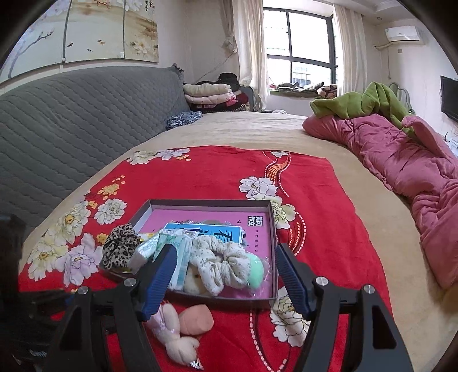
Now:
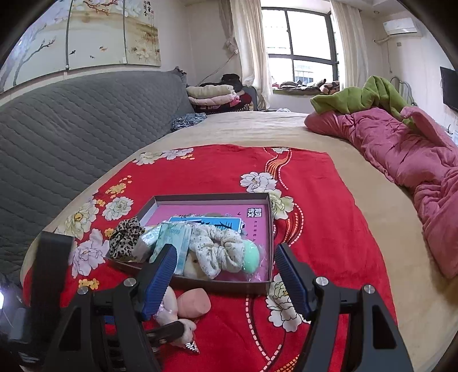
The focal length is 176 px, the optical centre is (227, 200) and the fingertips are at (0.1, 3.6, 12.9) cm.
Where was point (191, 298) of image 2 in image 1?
[194, 316]
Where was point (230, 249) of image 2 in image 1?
[235, 265]
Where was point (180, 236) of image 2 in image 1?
[180, 249]
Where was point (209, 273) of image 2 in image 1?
[213, 291]
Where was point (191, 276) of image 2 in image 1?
[192, 292]
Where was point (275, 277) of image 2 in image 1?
[279, 290]
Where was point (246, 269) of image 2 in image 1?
[251, 284]
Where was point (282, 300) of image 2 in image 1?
[287, 315]
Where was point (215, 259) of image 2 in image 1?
[219, 276]
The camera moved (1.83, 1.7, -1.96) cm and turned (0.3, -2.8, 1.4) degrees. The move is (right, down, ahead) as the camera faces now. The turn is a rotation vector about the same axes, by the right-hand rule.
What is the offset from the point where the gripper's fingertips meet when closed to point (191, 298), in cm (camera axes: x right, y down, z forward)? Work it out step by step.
Same point in image 1: (194, 316)
Lens distortion: too large to triangulate
Depth ~ 20.4 cm
Right of the camera ~ -4.7 cm
Down from the camera ~ 13.1 cm
From the fingertips = (right, down, depth) - fingertips = (-4.7, 13.1, 20.4) - (0.1, 3.6, 12.9) = (-4.8, 9.5, 7.5) cm
Between the fingers? no
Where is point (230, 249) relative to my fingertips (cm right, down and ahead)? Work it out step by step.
Same point in image 1: (235, 265)
Lens distortion: too large to triangulate
Depth ~ 22.9 cm
Right of the camera ~ 0.4 cm
Down from the camera ~ 6.6 cm
From the fingertips = (right, down, depth) - fingertips = (0.4, 6.6, 22.9) - (0.1, 3.6, 12.9) = (0.3, 3.0, 10.0) cm
Between the fingers? no
